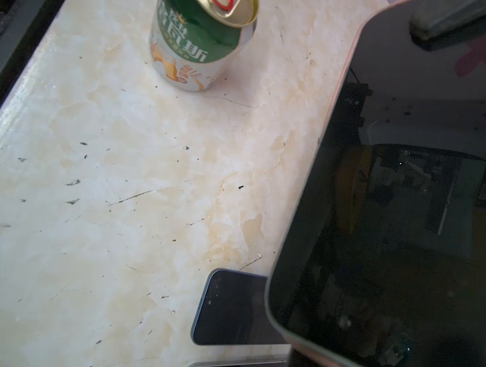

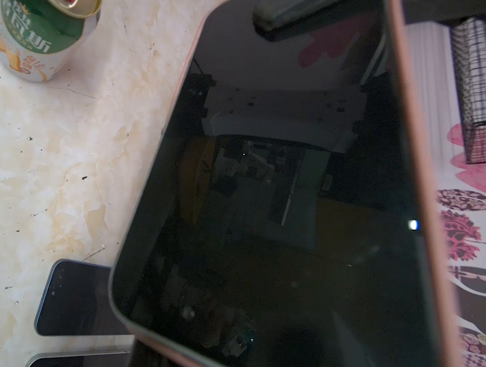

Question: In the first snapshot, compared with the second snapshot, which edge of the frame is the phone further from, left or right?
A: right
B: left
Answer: B

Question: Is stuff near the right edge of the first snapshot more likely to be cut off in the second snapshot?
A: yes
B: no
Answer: B

